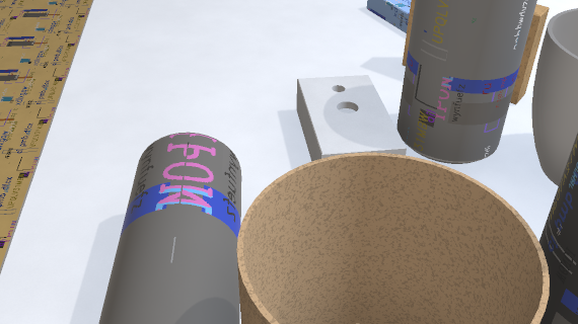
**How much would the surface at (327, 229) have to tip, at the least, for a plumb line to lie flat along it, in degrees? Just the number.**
1

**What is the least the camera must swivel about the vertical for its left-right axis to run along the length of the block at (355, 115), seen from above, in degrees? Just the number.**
82

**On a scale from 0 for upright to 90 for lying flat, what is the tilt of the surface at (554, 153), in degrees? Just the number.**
17

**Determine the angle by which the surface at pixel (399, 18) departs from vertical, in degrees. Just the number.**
0

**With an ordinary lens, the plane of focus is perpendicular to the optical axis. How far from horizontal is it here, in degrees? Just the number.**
53

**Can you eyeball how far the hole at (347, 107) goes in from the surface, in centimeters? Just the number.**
0.5

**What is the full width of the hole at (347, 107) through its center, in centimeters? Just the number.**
1.4

